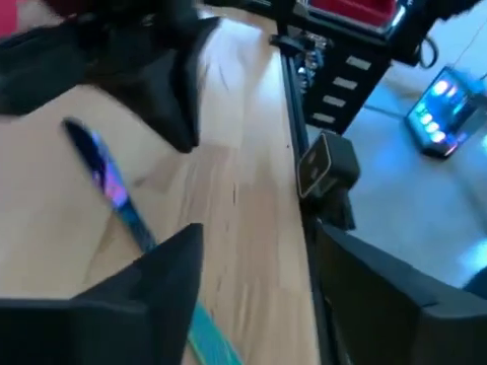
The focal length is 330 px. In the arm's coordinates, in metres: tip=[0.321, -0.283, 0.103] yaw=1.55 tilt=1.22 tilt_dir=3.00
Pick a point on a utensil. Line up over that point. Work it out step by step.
Utensil: pixel (112, 188)
Going straight down, the gripper lands at: (186, 356)
Offset right in the image: about -0.065 m
Offset up in the image: about 0.106 m
Image right, in the arm's axes = (cos(yaw), sin(yaw)) = (cos(1.55), sin(1.55)) = (0.021, 1.000)
Image up, in the arm's axes = (-sin(yaw), cos(yaw)) = (-1.000, 0.021)
Move = offset right * image right + offset up * image up = -0.065 * (0.021, 1.000) + 0.106 * (-1.000, 0.021) = (-0.107, -0.063) m
Goal = tip + move = (0.321, -0.283) + (-0.107, -0.063) = (0.214, -0.346) m
Length of the move = sqrt((-0.107)^2 + (-0.063)^2) = 0.124 m
Lined up before the move (within 0.02 m)? 0.124 >= 0.02, so no
